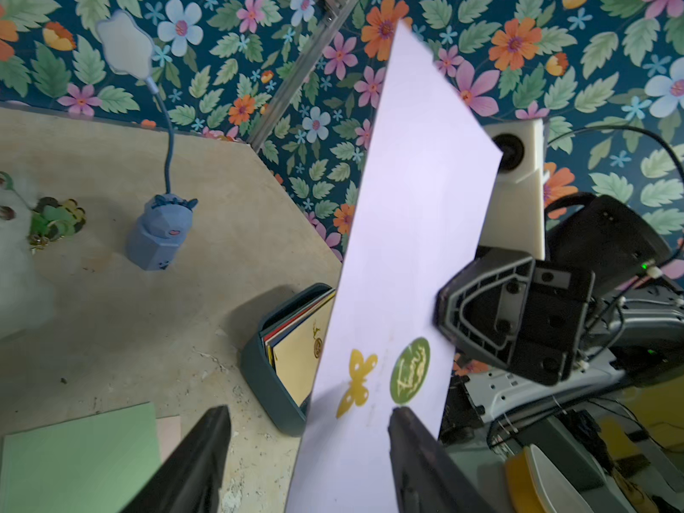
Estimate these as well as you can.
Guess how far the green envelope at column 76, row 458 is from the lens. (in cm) 22.1 centimetres
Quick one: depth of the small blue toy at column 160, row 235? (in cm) 34.3 centimetres
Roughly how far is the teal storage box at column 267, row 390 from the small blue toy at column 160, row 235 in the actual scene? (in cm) 22.9 centimetres
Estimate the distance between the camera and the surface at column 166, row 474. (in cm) 6.1 centimetres
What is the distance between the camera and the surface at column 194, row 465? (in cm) 6.5 centimetres
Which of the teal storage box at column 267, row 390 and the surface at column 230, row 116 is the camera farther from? the surface at column 230, row 116
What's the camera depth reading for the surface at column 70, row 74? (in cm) 40.7 centimetres
